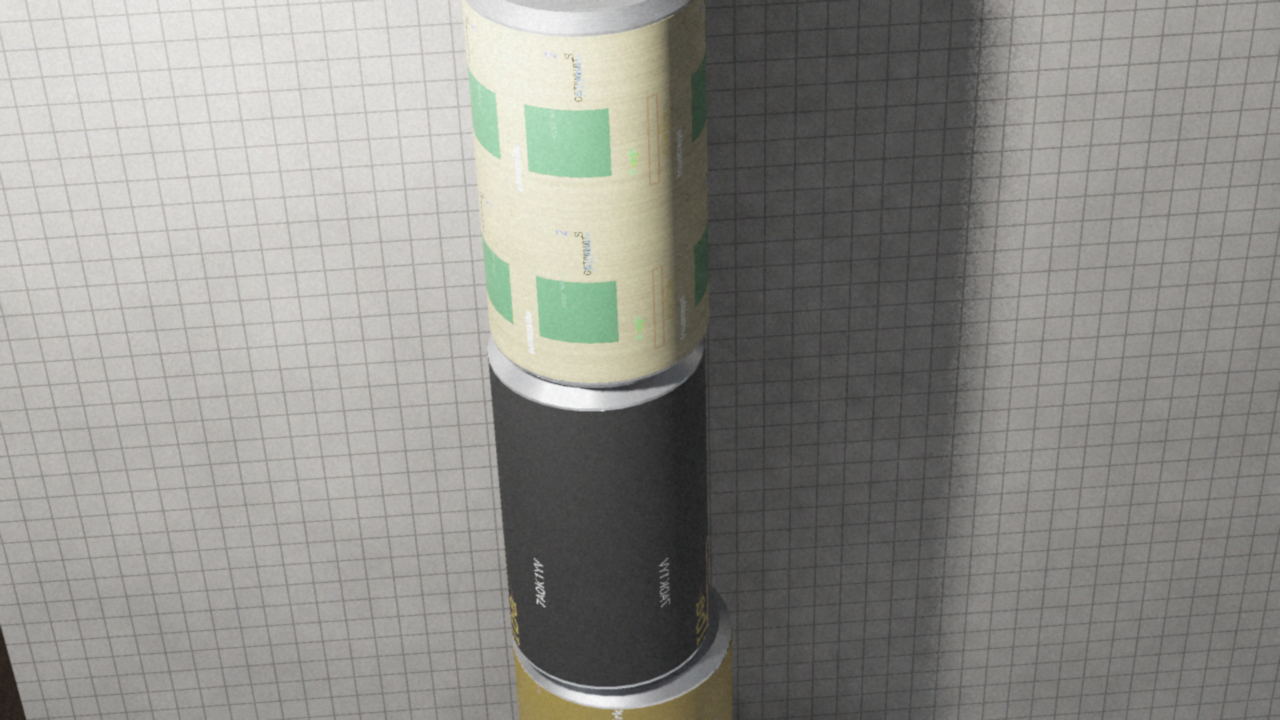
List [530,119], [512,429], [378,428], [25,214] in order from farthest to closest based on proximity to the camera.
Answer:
1. [378,428]
2. [25,214]
3. [512,429]
4. [530,119]

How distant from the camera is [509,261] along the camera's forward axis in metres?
0.628

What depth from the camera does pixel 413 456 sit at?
78.4 cm

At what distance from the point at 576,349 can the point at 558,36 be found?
10.0 cm

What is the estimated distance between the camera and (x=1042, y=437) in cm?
80.0

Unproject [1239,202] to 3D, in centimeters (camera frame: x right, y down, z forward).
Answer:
(20.2, -5.3, 74.6)

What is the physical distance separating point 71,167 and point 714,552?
0.895ft

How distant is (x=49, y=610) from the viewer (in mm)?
813

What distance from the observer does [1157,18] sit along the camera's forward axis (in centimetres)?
70.2

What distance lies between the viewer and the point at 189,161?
2.319 feet

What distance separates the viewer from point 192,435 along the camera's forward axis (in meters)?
0.771

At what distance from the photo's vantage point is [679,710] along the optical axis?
72.6 centimetres

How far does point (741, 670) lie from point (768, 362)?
0.484ft

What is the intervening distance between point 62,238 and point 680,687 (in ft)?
0.815

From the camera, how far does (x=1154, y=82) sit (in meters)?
0.716

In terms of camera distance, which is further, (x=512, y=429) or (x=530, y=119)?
(x=512, y=429)

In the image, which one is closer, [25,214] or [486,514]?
[25,214]

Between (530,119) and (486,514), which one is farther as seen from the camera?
(486,514)

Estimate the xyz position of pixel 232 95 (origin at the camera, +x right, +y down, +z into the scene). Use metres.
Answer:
(-0.128, -0.083, 0.694)

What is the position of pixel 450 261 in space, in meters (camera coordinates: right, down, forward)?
(-0.063, -0.033, 0.736)

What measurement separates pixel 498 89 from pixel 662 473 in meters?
0.137

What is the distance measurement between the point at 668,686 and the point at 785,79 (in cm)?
20.0

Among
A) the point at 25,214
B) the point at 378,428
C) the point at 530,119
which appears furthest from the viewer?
the point at 378,428
